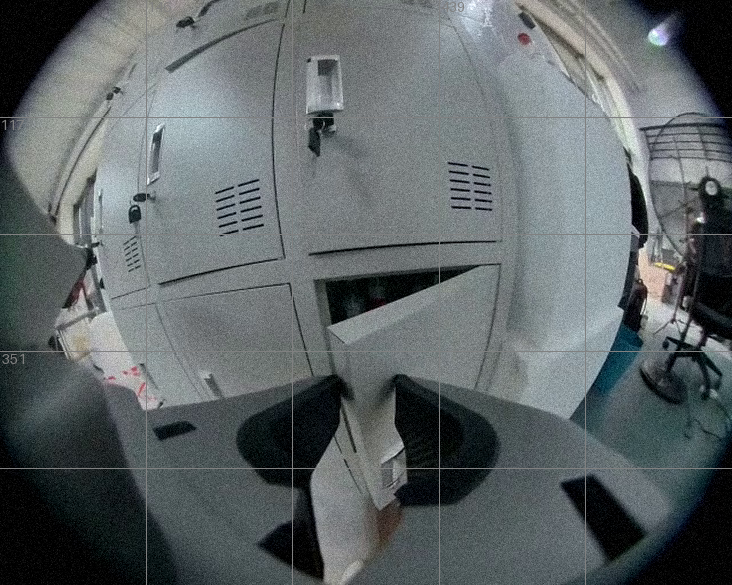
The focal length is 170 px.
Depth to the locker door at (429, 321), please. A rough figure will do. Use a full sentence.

From where the picture was taken, the locker door at (429, 321) is about 0.11 metres away.

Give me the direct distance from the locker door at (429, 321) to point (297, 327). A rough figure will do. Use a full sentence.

The locker door at (429, 321) and point (297, 327) sit about 0.18 metres from each other.

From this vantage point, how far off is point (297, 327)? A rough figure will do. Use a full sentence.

In camera coordinates, point (297, 327) has a depth of 0.22 metres.

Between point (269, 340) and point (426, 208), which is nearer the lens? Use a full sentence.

In this photo, of point (426, 208) and point (269, 340), the one closer to the camera is point (426, 208).

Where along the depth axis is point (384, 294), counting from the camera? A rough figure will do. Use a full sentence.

The photo places point (384, 294) at a depth of 0.50 metres.

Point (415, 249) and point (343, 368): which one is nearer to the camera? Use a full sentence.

Point (415, 249) and point (343, 368) differ in depth, and the closer of them is point (343, 368).

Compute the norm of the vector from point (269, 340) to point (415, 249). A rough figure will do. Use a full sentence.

The estimated distance from point (415, 249) to point (269, 340) is 0.23 metres.

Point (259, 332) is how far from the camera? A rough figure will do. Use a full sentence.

The camera is separated from point (259, 332) by 0.22 metres.

